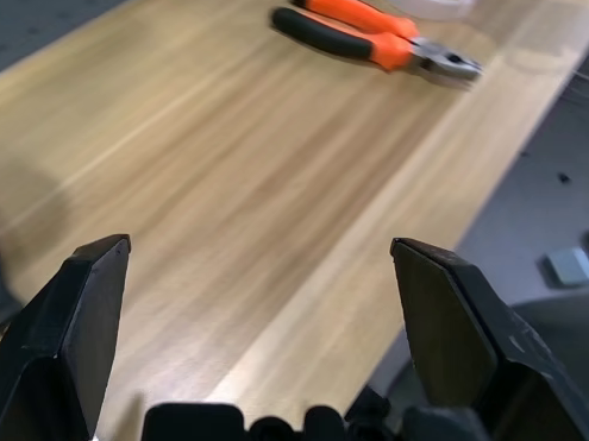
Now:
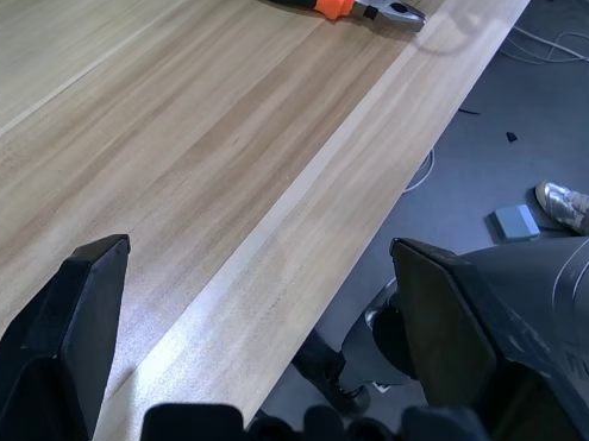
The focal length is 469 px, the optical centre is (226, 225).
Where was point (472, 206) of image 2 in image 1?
[523, 248]
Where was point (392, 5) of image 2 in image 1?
[447, 56]
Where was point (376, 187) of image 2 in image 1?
[434, 232]
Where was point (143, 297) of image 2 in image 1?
[209, 333]
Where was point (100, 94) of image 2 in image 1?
[170, 139]
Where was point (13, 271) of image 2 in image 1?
hidden
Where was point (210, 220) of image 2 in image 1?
[272, 261]
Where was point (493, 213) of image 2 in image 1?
[545, 256]
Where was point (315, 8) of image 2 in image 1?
[371, 59]
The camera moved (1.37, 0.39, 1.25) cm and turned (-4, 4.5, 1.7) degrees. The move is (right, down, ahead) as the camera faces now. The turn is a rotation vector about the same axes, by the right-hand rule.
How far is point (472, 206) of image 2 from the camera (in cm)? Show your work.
In image 1: (523, 248)
Lens distortion: small
Without the rotation = (523, 248) rotated by (4, -4.5, -1.7) degrees = (474, 207)
Parallax in x = 474 − 472 = 2 px, too small to triangulate
Depth ≈ 101.1 cm
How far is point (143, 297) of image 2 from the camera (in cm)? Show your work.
In image 1: (209, 333)
Lens distortion: small
Without the rotation = (209, 333) rotated by (4, -4.5, -1.7) degrees = (175, 301)
Parallax in x = 175 − 143 = 32 px
Pixels from centre = 175 − 226 = -51 px
Depth = (focal length × move right − pixels from centre × move ahead) ÷ parallax = (469 × 1.37 − (-51) × 1.25) ÷ 32 = (642.53 − (-63.75)) ÷ 32 = 706.28 ÷ 32 = 22.1 cm
